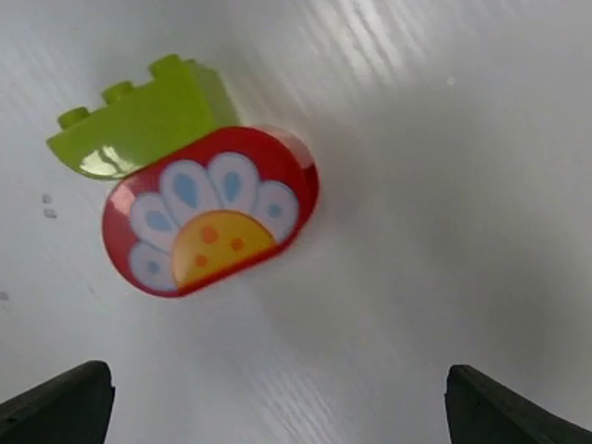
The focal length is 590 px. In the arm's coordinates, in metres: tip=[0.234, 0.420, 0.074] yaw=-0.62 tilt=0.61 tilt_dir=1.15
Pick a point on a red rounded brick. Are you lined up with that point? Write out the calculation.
Red rounded brick: at (213, 211)
Where the gripper would land if lowered vertically: (305, 311)
Offset right in the picture: about -0.022 m
Offset up in the picture: about 0.037 m
Picture right, in the arm's axes = (cos(yaw), sin(yaw)) = (cos(-0.62), sin(-0.62)) = (0.814, -0.581)
Picture up, in the arm's axes = (-sin(yaw), cos(yaw)) = (0.581, 0.814)
Move = offset right * picture right + offset up * picture up = -0.022 * (0.814, -0.581) + 0.037 * (0.581, 0.814) = (0.004, 0.043) m
Target = tip + move = (0.234, 0.420) + (0.004, 0.043) = (0.238, 0.463) m
Distance to move = sqrt(0.004^2 + 0.043^2) = 0.043 m
Lined up (within 0.02 m)? 0.043 >= 0.02, so no
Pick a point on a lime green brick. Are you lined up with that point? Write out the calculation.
Lime green brick: at (139, 117)
Where the gripper would land if lowered vertically: (305, 311)
Offset right in the picture: about -0.041 m
Offset up in the picture: about 0.063 m
Picture right, in the arm's axes = (cos(yaw), sin(yaw)) = (cos(-0.62), sin(-0.62)) = (0.814, -0.581)
Picture up, in the arm's axes = (-sin(yaw), cos(yaw)) = (0.581, 0.814)
Move = offset right * picture right + offset up * picture up = -0.041 * (0.814, -0.581) + 0.063 * (0.581, 0.814) = (0.003, 0.075) m
Target = tip + move = (0.234, 0.420) + (0.003, 0.075) = (0.237, 0.495) m
Distance to move = sqrt(0.003^2 + 0.075^2) = 0.075 m
Lined up (within 0.02 m)? 0.075 >= 0.02, so no
